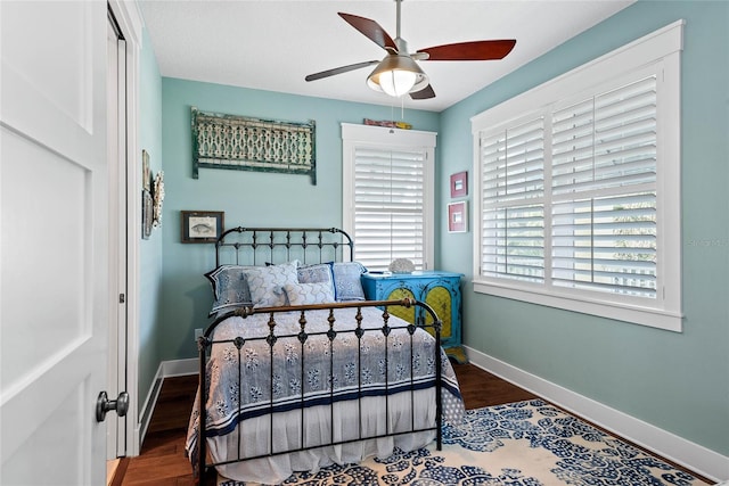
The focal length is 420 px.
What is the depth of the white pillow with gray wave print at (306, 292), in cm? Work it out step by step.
Edges: (286, 294), (333, 292)
True span: about 37.8 cm
Span in pixels = sqrt((333 - 286)^2 + (294 - 292)^2) = 47 px
Depth = focal length * true span / span in pixels = 420 * 37.8 / 47 = 337.8 cm
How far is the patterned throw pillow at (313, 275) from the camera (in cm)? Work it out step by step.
Edges: (297, 274), (332, 274)
True span: about 30.9 cm
Span in pixels = 332 - 297 = 35 px
Depth = focal length * true span / span in pixels = 420 * 30.9 / 35 = 370.8 cm
